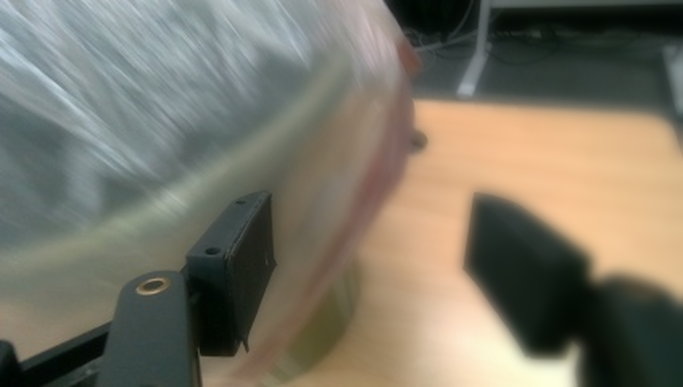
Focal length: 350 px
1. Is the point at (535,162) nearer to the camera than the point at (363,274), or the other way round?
point at (363,274)
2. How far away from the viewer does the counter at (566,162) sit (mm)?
334
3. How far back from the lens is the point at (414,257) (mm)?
296
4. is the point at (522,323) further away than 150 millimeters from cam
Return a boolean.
False
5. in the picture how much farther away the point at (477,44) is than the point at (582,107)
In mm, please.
300
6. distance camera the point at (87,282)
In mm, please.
99
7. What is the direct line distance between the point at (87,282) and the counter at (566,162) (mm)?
377
